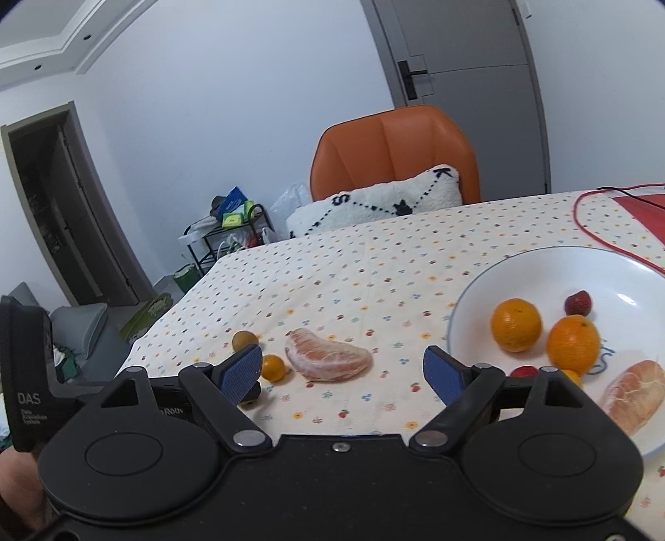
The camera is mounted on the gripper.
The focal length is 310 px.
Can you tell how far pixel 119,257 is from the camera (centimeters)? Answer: 231.5 centimeters
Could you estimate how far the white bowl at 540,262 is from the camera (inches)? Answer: 9.3 inches
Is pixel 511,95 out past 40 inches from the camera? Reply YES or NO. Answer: YES
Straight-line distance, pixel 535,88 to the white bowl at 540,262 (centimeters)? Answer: 175.5 centimeters
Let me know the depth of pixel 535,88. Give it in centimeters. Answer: 127.9 centimeters
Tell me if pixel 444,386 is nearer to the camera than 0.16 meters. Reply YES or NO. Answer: YES
